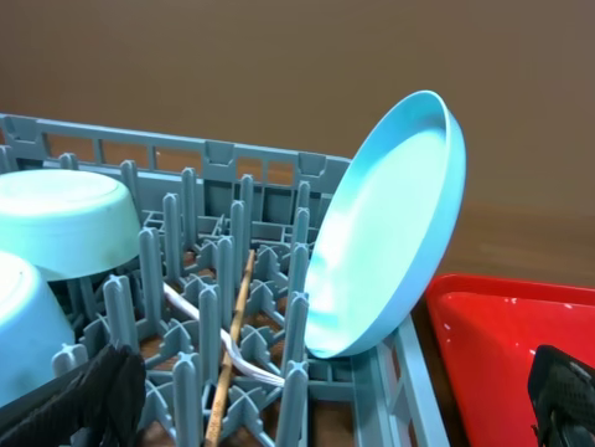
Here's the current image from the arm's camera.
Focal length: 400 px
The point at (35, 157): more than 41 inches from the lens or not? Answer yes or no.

No

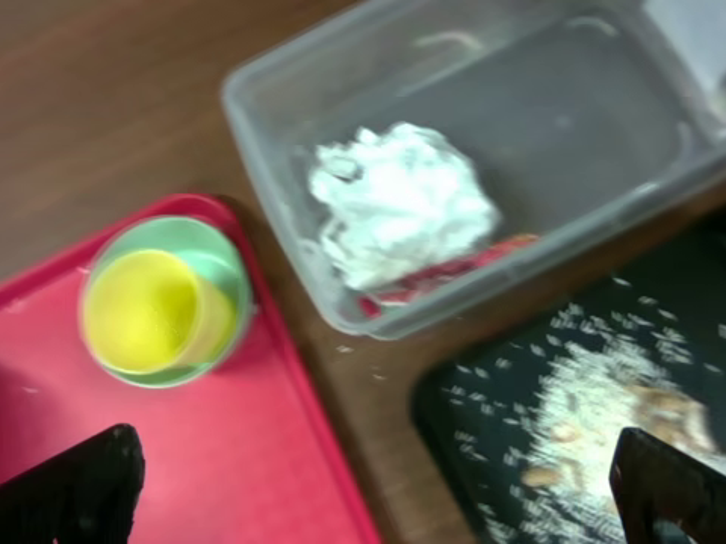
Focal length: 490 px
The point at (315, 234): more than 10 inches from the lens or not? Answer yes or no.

Yes

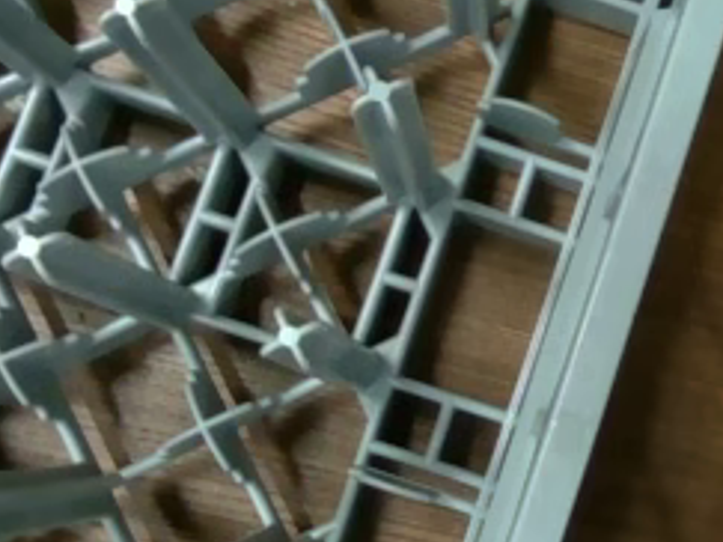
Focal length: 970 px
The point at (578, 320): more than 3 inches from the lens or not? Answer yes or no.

Yes

